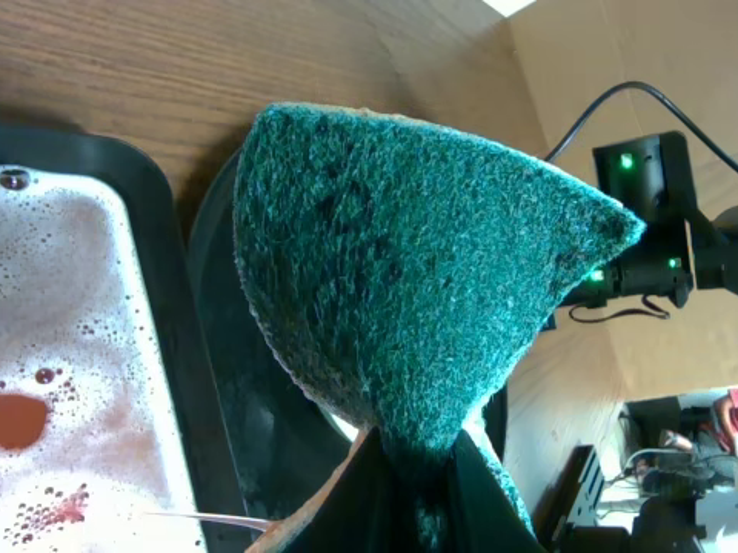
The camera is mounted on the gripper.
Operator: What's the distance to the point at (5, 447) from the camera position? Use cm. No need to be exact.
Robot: 20 cm
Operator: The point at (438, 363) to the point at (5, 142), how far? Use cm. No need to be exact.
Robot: 22 cm
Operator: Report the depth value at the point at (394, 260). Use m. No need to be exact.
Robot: 0.09 m
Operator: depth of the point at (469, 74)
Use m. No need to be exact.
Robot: 0.74 m
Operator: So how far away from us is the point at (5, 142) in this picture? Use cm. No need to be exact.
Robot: 22 cm
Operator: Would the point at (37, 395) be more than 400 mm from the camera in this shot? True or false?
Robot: false
